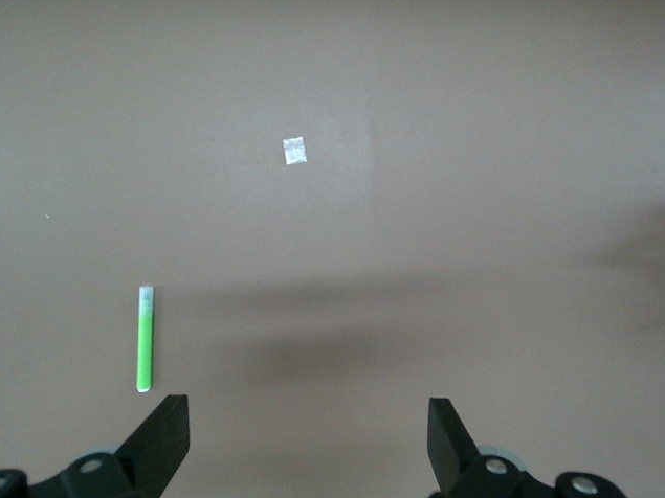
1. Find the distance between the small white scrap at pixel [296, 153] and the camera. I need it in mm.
479 millimeters
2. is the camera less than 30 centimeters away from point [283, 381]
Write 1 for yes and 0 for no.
0
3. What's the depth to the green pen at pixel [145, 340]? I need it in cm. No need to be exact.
50 centimeters
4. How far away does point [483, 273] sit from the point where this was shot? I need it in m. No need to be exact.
0.50 meters
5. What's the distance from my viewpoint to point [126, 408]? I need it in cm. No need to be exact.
51 centimeters
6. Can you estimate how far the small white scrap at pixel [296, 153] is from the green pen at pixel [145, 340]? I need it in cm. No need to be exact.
29 centimeters
